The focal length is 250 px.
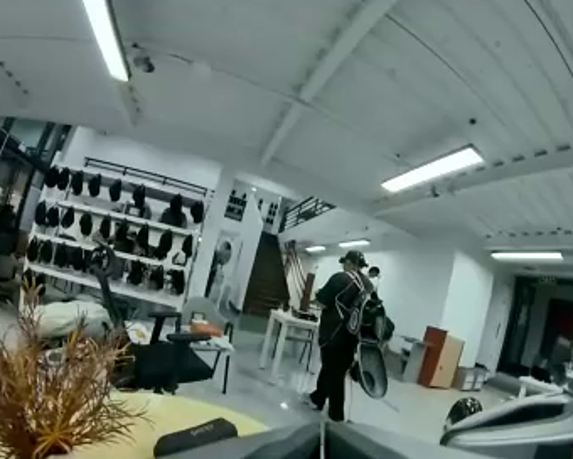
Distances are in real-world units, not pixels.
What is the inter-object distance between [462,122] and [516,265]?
3.79 metres

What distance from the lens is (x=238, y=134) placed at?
341.9cm

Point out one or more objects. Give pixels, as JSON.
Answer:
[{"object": "backpack", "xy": [356, 313]}]

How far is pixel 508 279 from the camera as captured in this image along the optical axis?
3.92 m

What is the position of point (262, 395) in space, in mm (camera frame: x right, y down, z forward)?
(-269, 1523, 2029)

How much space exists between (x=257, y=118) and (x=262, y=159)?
2.482 feet

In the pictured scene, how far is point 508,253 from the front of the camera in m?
3.29

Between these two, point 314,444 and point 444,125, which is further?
point 444,125

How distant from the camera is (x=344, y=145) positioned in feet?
10.03

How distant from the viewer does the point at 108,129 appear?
333.8cm

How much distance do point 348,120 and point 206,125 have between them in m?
1.83

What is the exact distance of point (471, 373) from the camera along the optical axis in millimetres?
3237

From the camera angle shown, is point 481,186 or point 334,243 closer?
point 481,186

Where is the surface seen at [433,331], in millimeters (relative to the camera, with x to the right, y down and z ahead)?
(2383, 1555, 3421)

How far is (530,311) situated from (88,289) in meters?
7.31

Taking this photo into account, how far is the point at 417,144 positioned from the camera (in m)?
2.56

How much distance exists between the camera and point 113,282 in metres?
2.62

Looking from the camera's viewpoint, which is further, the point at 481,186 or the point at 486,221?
the point at 486,221
